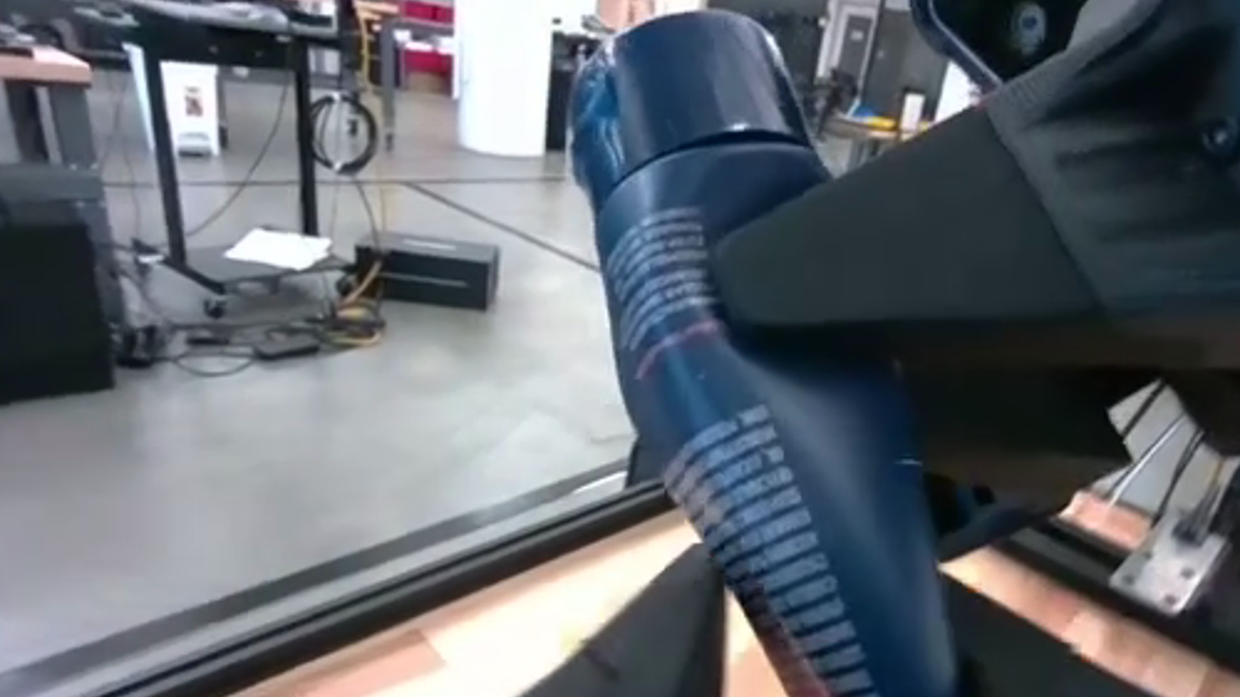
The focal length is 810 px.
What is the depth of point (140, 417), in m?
2.135
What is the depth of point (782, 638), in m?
0.086
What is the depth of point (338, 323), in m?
2.899
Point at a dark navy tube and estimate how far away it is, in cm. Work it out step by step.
Pixel: (777, 425)
Endpoints: (673, 497), (908, 418)
Apparent size = sqrt((908 - 673)^2 + (497 - 418)^2) = 248 px
Actual size: about 2.8 cm
Distance from the camera = focal length * actual size / apparent size = 810 * 2.8 / 248 = 9.1 cm
